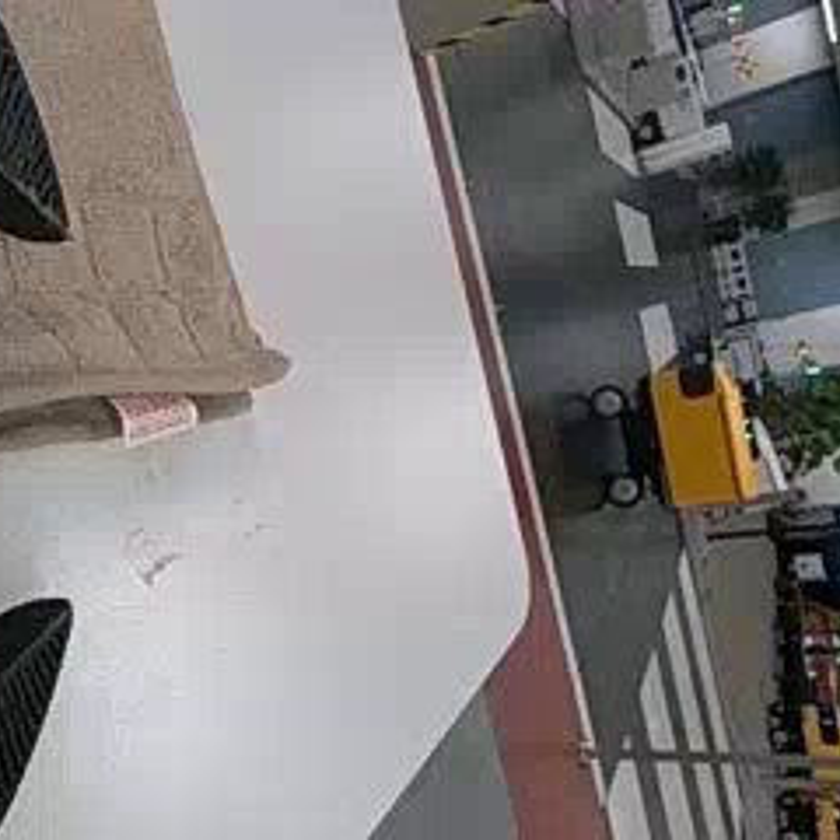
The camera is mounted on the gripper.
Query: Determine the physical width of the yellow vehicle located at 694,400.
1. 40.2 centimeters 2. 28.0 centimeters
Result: 1
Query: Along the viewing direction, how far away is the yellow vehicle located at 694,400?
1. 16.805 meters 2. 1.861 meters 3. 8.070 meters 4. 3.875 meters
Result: 4
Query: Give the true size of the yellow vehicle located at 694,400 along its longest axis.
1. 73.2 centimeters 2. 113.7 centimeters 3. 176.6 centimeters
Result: 1
